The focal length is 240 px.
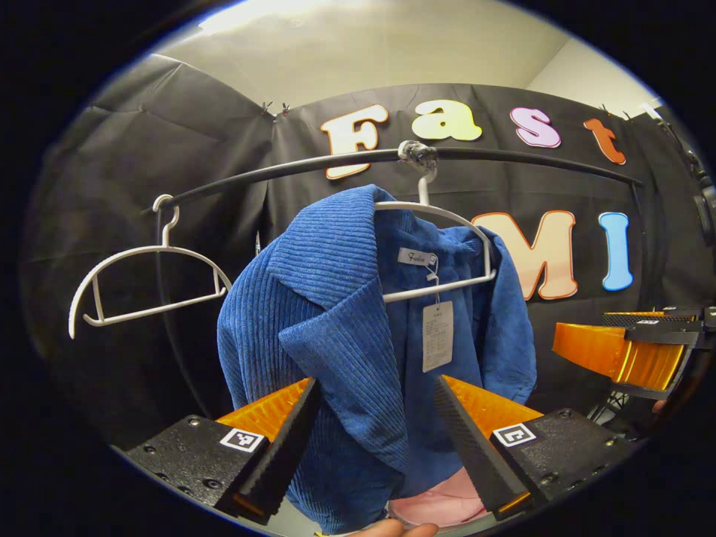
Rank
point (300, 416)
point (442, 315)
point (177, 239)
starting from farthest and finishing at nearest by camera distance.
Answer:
point (177, 239) > point (442, 315) > point (300, 416)

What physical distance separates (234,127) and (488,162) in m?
0.850

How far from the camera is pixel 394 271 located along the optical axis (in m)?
0.201

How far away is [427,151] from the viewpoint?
0.213m

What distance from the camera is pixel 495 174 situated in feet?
1.811

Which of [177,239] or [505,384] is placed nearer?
[505,384]

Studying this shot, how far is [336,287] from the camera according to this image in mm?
137

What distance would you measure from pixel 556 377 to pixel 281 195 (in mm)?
1215

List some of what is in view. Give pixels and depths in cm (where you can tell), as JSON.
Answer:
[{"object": "black rail", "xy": [314, 165], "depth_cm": 22.6}, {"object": "blue corduroy jacket", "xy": [358, 335], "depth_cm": 13.6}, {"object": "white hanger", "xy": [490, 258]}]

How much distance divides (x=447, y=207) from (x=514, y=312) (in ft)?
1.479

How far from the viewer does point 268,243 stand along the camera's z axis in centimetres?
85.7

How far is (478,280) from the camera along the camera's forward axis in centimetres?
25.0

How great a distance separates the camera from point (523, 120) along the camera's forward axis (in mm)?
508

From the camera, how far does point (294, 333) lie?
130mm

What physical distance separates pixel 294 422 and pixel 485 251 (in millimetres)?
284

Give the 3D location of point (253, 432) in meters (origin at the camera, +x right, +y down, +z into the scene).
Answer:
(-0.046, 0.077, 0.070)

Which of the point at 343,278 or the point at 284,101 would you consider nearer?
the point at 343,278

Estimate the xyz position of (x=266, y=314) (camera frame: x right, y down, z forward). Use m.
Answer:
(-0.055, 0.031, 0.133)
